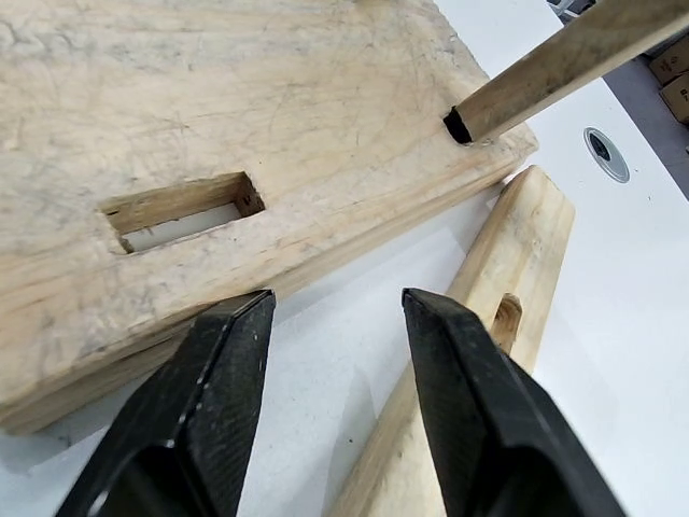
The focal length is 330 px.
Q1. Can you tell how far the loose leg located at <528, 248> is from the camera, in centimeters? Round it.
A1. approx. 16 cm

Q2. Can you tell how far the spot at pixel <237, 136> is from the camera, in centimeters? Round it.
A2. approx. 10 cm

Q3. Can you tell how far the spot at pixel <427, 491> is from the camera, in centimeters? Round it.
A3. approx. 10 cm

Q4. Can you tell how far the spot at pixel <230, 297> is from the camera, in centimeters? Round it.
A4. approx. 9 cm

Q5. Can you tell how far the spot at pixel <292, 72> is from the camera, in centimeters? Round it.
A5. approx. 12 cm

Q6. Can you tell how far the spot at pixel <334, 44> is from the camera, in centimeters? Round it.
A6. approx. 14 cm

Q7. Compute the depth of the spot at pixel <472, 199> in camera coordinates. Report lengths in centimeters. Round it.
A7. approx. 19 cm

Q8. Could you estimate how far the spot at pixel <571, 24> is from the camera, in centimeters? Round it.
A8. approx. 11 cm

